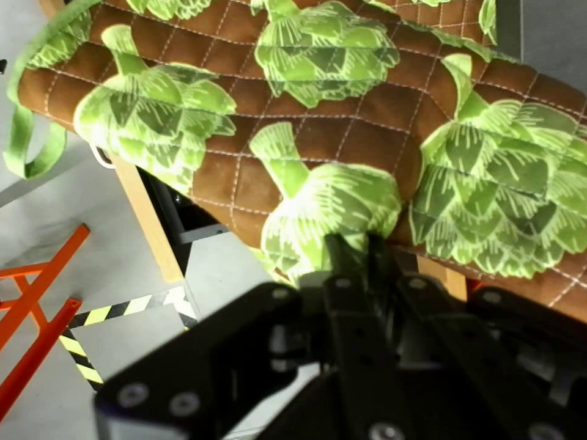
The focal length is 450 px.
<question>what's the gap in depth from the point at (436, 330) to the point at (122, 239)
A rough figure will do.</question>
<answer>The camera's distance to the point at (122, 239) is greater than its distance to the point at (436, 330) by 118 cm.</answer>
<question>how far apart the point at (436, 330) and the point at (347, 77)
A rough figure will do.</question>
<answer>The segment joining the point at (436, 330) and the point at (347, 77) has a length of 12 cm.</answer>
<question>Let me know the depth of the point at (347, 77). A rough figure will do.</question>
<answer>In camera coordinates, the point at (347, 77) has a depth of 19 cm.</answer>
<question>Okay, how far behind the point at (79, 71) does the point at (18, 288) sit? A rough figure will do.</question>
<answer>The front-to-back separation from the point at (79, 71) back to the point at (18, 288) is 98 cm.</answer>
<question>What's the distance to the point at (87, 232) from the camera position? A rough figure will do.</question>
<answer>The range from the camera to the point at (87, 232) is 124 cm.</answer>
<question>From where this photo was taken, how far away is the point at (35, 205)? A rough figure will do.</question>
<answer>The distance between the lens and the point at (35, 205) is 123 cm.</answer>
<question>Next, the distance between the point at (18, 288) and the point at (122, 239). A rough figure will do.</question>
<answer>As the crow flies, the point at (18, 288) to the point at (122, 239) is 29 cm.</answer>
